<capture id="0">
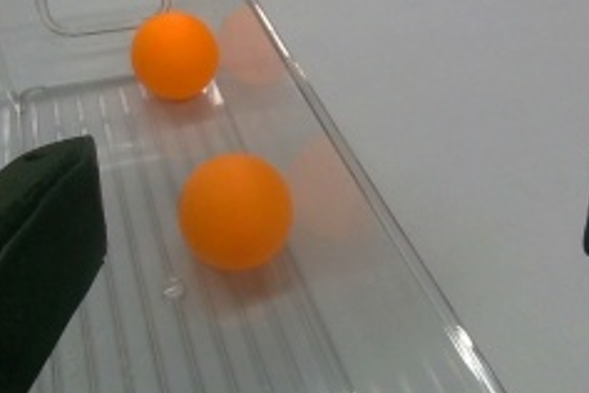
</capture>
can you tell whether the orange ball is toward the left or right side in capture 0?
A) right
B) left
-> B) left
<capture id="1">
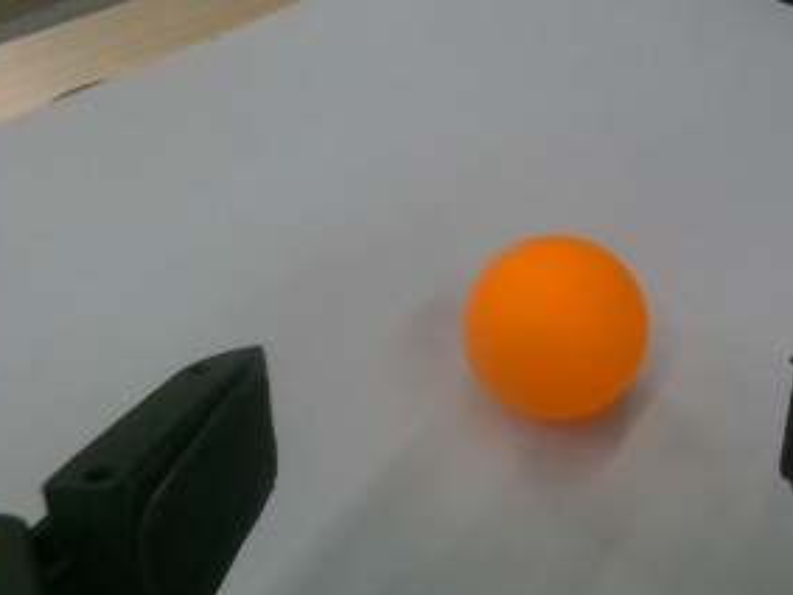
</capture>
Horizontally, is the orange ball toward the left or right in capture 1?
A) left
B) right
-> B) right
